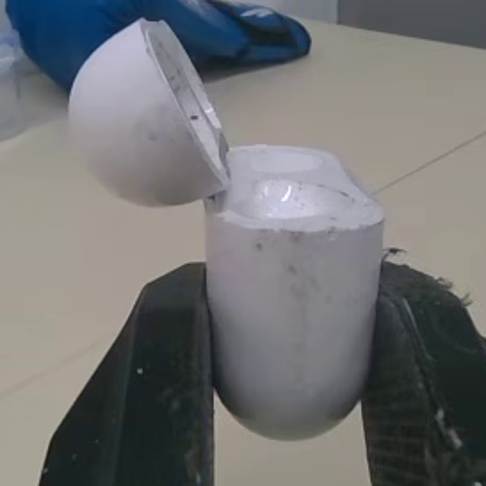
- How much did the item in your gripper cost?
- I can't tell its price from the photo.
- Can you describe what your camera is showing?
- Two dark gripper fingers are holding a small, scuffed white case with its rounded top flipped open, above a pale surface with a blue object in the background.
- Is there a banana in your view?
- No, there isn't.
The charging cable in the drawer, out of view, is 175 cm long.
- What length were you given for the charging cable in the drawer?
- 175 cm
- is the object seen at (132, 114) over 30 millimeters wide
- no
